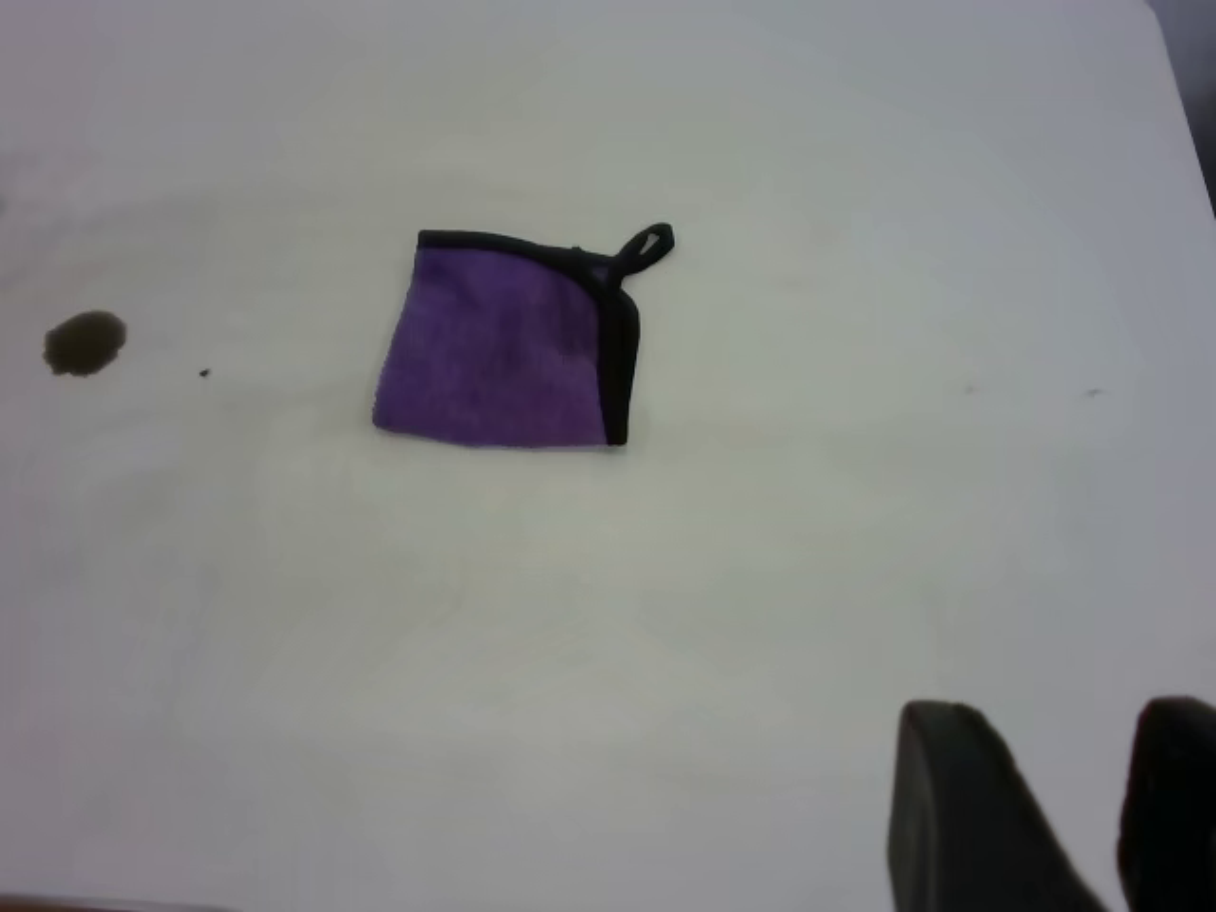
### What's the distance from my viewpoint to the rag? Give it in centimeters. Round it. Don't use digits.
fifty-five centimetres

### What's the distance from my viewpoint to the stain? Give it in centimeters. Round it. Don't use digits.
fifty-seven centimetres

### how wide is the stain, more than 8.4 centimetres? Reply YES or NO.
NO

